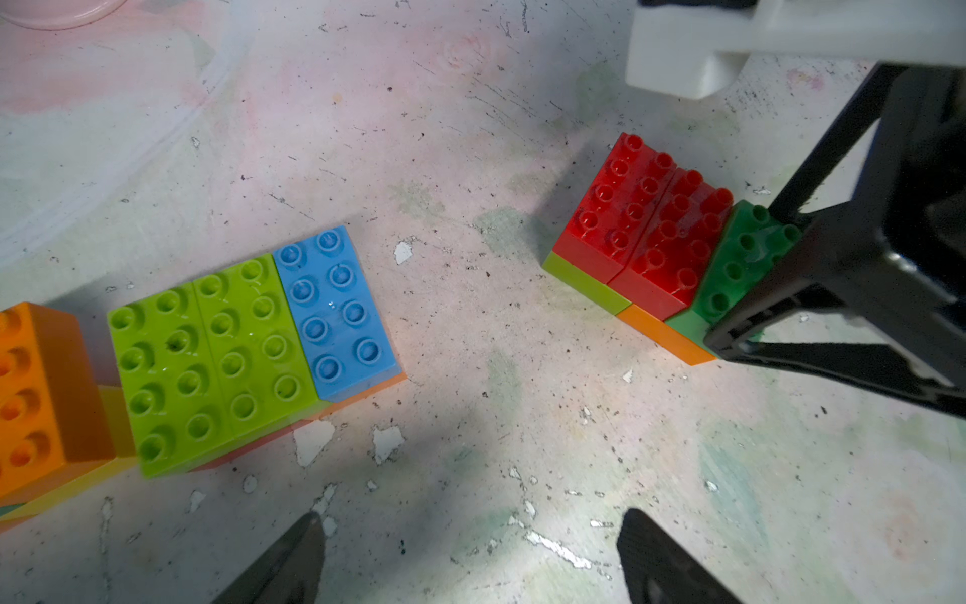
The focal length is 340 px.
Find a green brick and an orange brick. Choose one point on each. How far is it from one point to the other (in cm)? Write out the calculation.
Green brick: pixel (558, 267), depth ≈ 18.0 cm
Orange brick: pixel (635, 315), depth ≈ 17.3 cm
Difference in the image plane ≈ 4.5 cm
Depth difference = 18.0 − 17.3 = 0.7 cm
Total distance = √(difference in the image plane² + depth difference²) = √(4.5² + 0.7²) = 4.6 cm
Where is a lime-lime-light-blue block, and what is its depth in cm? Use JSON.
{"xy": [350, 357], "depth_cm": 13.2}
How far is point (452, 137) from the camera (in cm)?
20.6
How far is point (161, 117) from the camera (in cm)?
19.7
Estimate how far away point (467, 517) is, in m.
0.157
